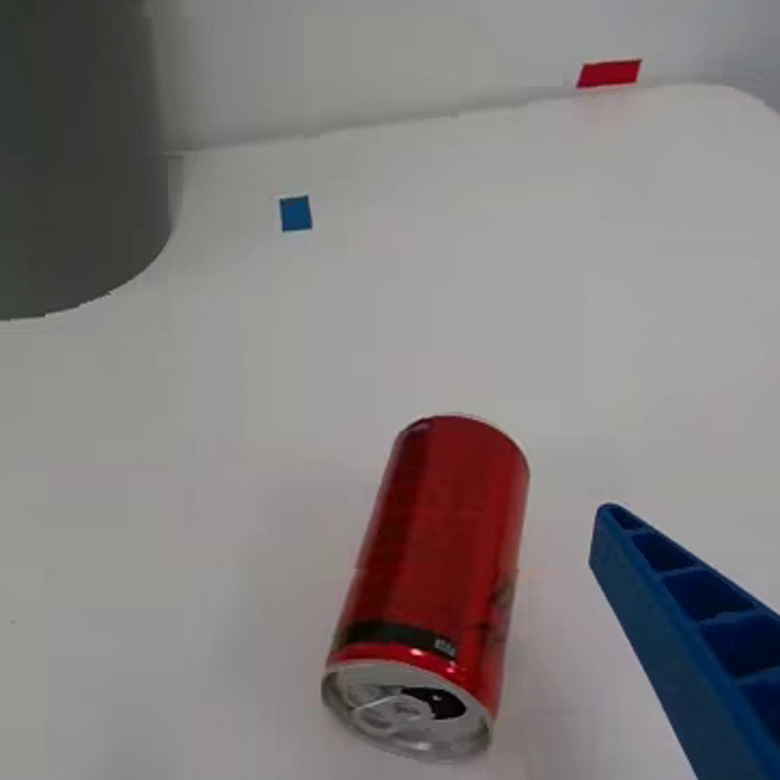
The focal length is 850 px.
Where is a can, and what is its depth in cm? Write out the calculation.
Position in the image: (438, 587)
Edge pixels: (397, 750), (471, 418)
Size in the image = √((471 - 397)² + (750 - 418)²) = 340 px
Real size ≈ 11.1 cm
Depth = focal length · real size / size in the image = 850 · 11.1 / 340 = 27.8 cm
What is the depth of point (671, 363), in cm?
38.9
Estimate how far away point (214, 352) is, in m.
0.43
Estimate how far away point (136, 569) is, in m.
0.33
